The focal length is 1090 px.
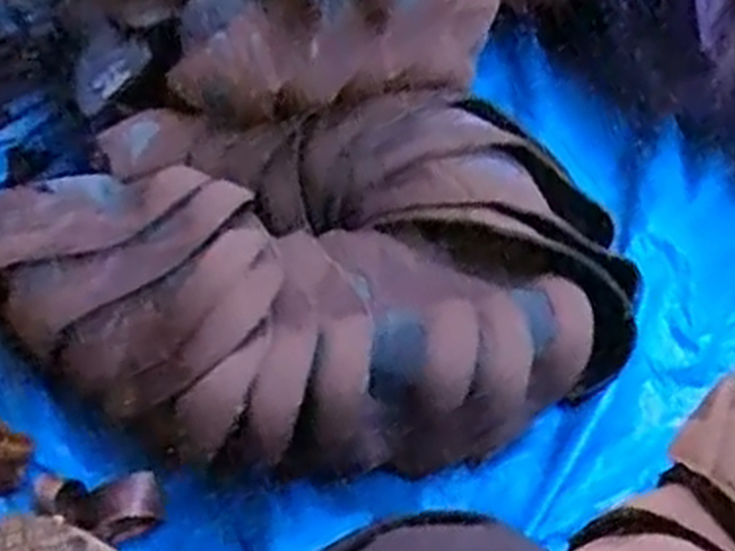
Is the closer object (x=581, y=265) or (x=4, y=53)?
(x=581, y=265)

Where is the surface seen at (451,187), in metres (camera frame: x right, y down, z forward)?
(0.066, -0.069, 0.859)

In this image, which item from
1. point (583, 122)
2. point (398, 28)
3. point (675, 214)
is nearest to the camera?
point (398, 28)

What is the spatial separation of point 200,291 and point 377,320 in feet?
0.42

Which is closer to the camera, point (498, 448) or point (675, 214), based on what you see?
point (498, 448)

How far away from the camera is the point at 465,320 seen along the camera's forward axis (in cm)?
76.6

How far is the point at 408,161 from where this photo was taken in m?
0.89

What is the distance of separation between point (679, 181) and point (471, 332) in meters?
0.35

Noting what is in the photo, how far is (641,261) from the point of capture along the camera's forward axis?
37.38 inches

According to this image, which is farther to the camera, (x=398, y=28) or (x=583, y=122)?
(x=583, y=122)

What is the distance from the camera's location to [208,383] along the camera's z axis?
76.4 centimetres

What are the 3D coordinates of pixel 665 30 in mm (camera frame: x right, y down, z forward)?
(284, -233, 1033)

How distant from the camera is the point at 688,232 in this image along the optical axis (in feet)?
3.21

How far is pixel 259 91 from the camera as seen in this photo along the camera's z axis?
883 mm

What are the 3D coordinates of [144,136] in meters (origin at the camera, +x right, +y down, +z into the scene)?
(-0.187, -0.117, 0.915)

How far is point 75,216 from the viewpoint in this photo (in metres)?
0.84

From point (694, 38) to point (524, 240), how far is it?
33.7 centimetres

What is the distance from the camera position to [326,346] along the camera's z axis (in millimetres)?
761

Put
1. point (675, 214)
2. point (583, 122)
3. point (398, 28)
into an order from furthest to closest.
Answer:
point (583, 122), point (675, 214), point (398, 28)

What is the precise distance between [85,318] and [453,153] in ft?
1.01

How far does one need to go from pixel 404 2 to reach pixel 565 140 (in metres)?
0.31

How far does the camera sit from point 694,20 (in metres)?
1.00

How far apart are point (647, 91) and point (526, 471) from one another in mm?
435
